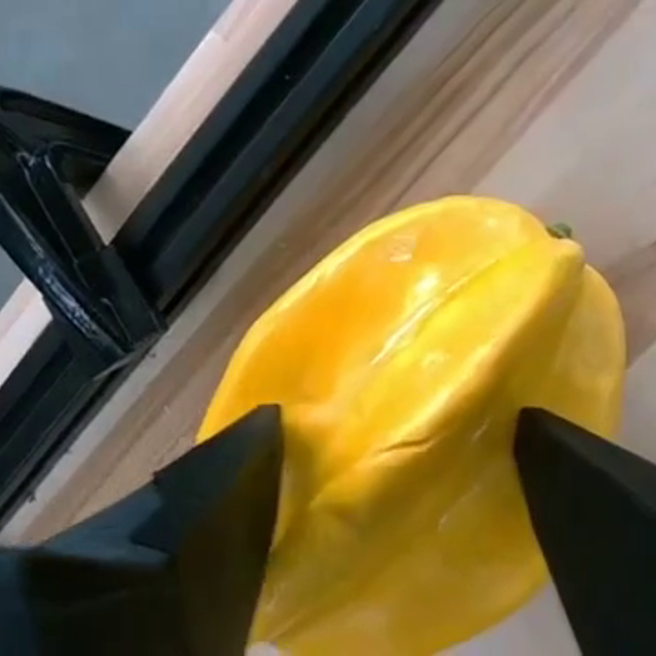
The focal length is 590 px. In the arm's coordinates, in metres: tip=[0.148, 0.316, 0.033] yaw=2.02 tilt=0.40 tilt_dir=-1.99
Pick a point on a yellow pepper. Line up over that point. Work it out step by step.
Yellow pepper: at (429, 365)
Where the gripper would land: (411, 435)
Offset right in the picture ≈ 0.004 m
Offset up in the picture ≈ 0.013 m
Picture right, in the arm's axes = (cos(yaw), sin(yaw)) = (cos(2.02), sin(2.02)) = (-0.434, 0.901)
Picture up, in the arm's axes = (-sin(yaw), cos(yaw)) = (-0.901, -0.434)
Move = offset right × picture right + offset up × picture up = 0.004 × (-0.434, 0.901) + 0.013 × (-0.901, -0.434) = (-0.013, -0.002) m
Target = tip + move = (0.148, 0.316) + (-0.013, -0.002) = (0.135, 0.314) m
Length of the move = √((-0.013)² + (-0.002)²) = 0.013 m
Lined up before the move (within 0.02 m)? 0.013 < 0.02, so yes
